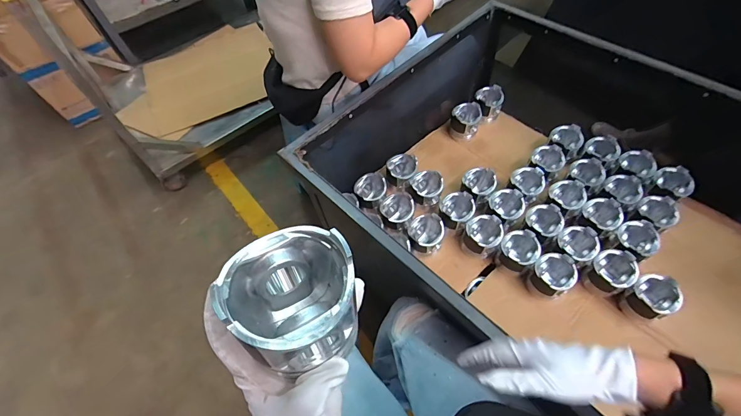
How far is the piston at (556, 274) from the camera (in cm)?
76.5
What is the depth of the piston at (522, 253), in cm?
80.3
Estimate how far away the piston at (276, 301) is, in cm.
23.8
